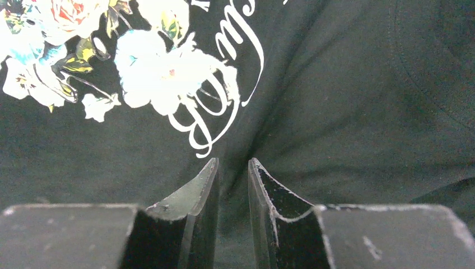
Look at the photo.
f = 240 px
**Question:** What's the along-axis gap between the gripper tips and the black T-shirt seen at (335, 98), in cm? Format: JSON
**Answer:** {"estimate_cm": 2.5}

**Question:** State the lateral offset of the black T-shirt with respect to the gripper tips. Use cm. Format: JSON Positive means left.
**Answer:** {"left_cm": -6.0}

